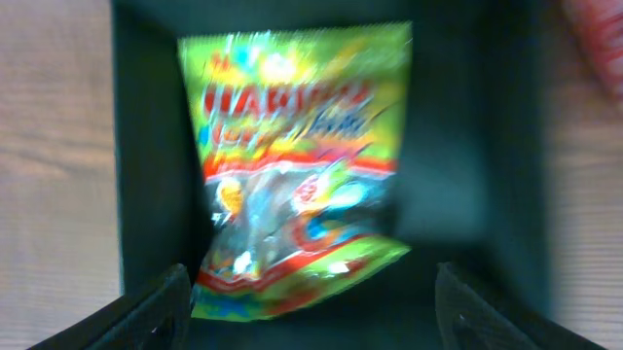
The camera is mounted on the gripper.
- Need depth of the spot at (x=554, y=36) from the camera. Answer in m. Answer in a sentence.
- The camera is 0.201 meters from the spot at (x=554, y=36).
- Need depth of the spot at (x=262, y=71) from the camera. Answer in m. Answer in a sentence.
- The camera is 0.206 meters from the spot at (x=262, y=71).
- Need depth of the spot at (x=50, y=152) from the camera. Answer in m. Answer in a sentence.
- The camera is 0.245 meters from the spot at (x=50, y=152).
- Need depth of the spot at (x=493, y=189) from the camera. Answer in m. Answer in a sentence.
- The camera is 0.198 meters from the spot at (x=493, y=189).
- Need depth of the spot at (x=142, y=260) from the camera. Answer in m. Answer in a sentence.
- The camera is 0.164 meters from the spot at (x=142, y=260).
